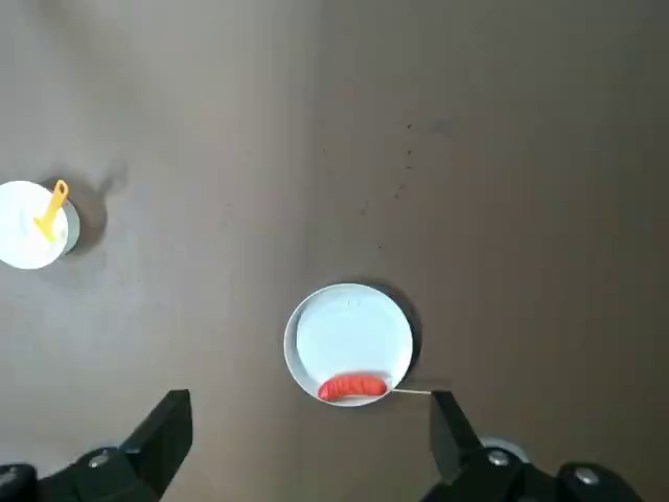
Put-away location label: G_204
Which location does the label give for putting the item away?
The label gives the location as G_204.
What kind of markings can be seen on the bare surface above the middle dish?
Small dark specks
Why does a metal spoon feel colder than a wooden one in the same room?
Metal conducts heat away from your hand faster than wood does.
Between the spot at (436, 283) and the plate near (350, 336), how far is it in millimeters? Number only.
145
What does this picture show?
It shows a brownish-grey surface seen from above, with a white dish holding a red item on a thin stick, a white container with a yellow utensil, and two black gripper fingers.
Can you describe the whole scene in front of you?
You are looking down at a mostly bare, brownish-grey surface. A round white dish near the middle holds a reddish, sausage-like item on a thin stick, and a white container at the left edge has a yellow utensil in it. Your two black gripper fingers reach in from the bottom of the view.
